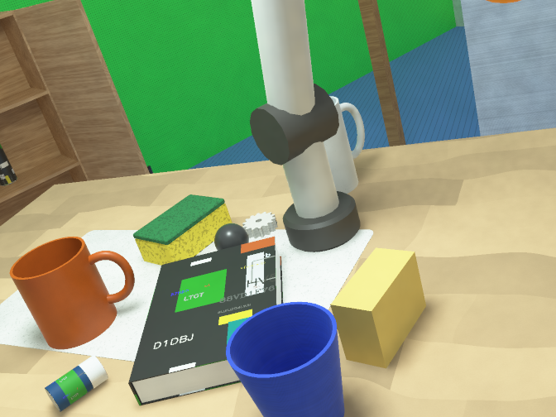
In the comparison between point (26,263) and the cup at (285,350), the closer to the camera is the cup at (285,350).
The block at (379,307) and point (245,350) sit about 0.109m from each other.
In camera coordinates, the mug at (69,290) has a depth of 0.650m.
The book at (202,318) has a depth from the camera of 0.604m.
In camera coordinates, point (437,221) has a depth of 0.697m.
The direct distance between point (353,216) and the mug at (69,290) works out to 0.306m.
Point (303,299) lies at roughly 0.636m from the camera.
